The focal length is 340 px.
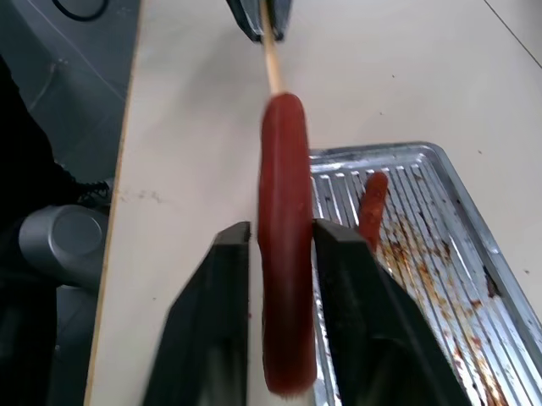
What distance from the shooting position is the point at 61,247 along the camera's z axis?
14.25 inches

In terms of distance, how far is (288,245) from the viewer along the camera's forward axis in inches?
3.64

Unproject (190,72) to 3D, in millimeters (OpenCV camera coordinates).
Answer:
(-65, -115, 289)

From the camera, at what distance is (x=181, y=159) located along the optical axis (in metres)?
0.239

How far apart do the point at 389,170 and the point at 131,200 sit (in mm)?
184

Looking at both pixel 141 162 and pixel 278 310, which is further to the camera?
pixel 141 162

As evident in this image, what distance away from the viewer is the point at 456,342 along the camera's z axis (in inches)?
7.55

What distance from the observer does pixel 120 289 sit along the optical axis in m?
0.187

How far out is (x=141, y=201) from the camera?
0.218 m

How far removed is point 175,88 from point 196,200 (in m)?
0.113

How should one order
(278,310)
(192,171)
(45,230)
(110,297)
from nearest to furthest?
(278,310) < (110,297) < (192,171) < (45,230)

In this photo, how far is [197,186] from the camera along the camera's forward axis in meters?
0.228

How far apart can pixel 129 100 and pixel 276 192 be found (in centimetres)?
21.9

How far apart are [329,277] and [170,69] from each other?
0.893 feet

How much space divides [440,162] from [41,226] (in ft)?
1.308

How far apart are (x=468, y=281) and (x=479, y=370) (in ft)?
0.168

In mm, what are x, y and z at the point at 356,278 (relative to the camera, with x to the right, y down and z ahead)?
(18, 15, 67)

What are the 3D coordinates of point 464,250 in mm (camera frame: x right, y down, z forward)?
(131, 31, 218)

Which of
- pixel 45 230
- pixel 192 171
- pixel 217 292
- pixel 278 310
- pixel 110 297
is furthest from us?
pixel 45 230

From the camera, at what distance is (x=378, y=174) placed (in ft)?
0.780

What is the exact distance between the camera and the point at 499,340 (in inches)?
7.70

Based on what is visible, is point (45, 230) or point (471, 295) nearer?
point (471, 295)
